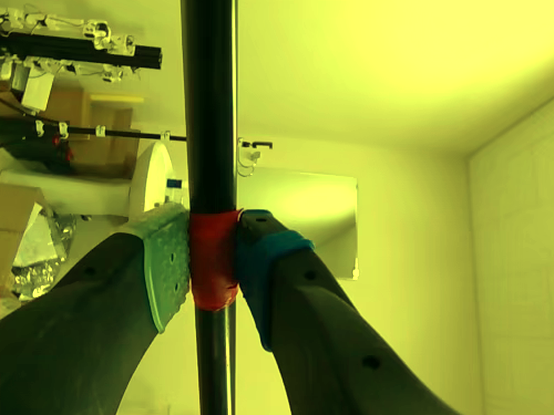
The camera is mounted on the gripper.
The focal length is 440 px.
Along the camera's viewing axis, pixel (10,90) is 1.80m out.
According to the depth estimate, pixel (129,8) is 1.59m from the camera.
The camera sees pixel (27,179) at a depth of 2.02m.
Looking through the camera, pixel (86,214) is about 2.16m away.
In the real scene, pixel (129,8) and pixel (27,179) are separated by 0.99m, point to point.
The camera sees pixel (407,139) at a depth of 2.54m.
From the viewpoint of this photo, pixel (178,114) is 2.39m away.
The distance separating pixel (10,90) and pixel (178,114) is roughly 0.85m.
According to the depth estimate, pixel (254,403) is 2.28m from the camera.
